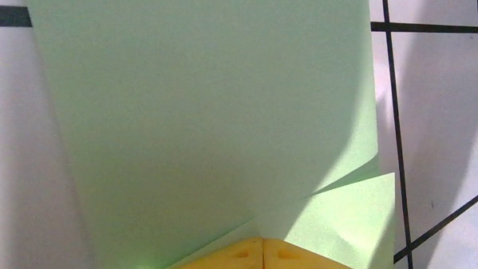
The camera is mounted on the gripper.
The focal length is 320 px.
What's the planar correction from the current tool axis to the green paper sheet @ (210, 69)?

1.3 cm to the left and 5.1 cm up

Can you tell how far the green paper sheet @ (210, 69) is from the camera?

8.6 cm

